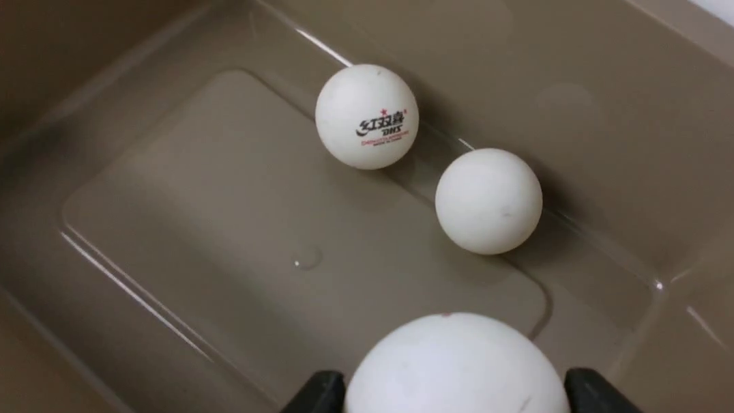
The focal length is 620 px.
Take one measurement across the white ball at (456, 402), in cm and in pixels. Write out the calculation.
Actual span ≈ 3.6 cm
Endpoints: (345, 402), (567, 402)
Span in the image = 567 - 345 = 222 px
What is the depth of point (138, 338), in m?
0.217
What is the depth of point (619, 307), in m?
0.238
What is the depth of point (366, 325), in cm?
22.8
